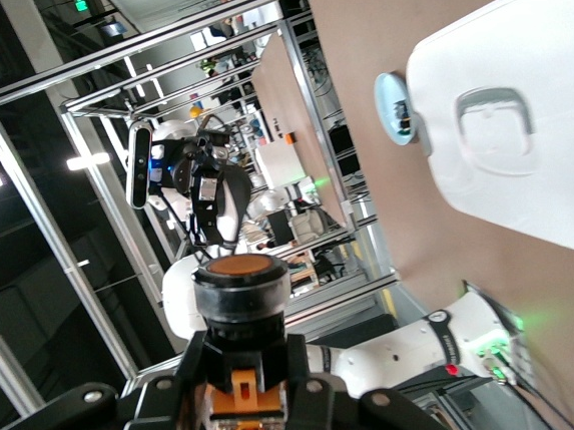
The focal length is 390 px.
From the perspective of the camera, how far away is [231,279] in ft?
0.443

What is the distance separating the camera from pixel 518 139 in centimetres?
38.2

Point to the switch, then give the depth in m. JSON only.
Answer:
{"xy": [244, 286], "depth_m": 0.133}

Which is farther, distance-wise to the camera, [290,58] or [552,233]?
[290,58]

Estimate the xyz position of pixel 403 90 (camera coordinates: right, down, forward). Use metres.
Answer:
(0.268, -0.287, 0.899)

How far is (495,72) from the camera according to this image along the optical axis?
1.236 feet

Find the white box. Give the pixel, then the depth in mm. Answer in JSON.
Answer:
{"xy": [515, 123], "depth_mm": 378}

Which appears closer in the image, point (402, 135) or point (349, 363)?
point (349, 363)

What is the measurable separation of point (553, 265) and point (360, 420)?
0.682 m

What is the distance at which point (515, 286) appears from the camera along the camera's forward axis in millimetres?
785

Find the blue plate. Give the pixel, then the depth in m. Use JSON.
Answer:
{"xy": [395, 107], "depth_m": 0.970}

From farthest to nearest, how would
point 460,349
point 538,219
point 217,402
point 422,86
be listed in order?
point 460,349 → point 422,86 → point 538,219 → point 217,402

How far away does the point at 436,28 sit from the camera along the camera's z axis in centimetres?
70.9

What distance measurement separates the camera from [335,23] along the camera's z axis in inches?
47.24

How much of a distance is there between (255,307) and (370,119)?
116.9 cm

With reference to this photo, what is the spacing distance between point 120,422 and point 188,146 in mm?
430

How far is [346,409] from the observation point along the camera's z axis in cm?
11.3

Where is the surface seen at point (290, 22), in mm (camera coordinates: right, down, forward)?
(15, -1011, 2028)

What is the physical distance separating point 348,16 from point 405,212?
0.608 meters

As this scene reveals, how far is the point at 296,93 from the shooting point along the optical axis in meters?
2.306
